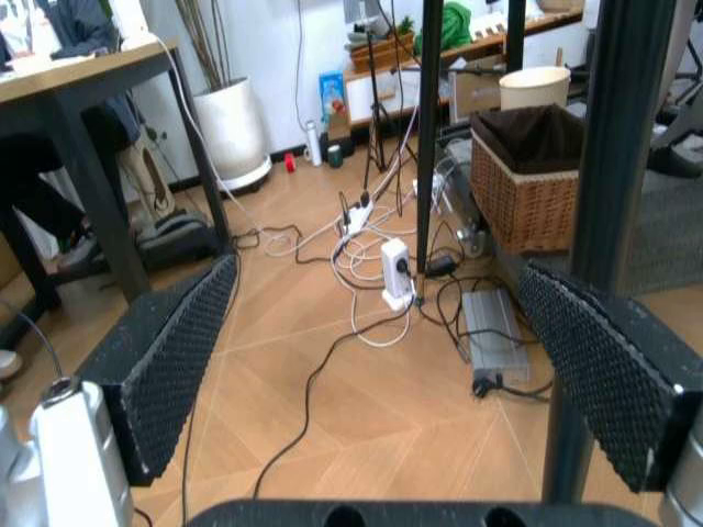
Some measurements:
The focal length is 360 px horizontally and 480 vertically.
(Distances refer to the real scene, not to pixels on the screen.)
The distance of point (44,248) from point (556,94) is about 9 ft.
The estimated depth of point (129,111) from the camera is 6 ft.
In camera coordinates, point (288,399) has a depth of 3 ft.
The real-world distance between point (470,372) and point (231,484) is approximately 2 ft.
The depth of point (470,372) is 3 ft.
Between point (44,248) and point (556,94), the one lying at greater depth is point (44,248).
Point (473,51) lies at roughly 7 ft from the camera.
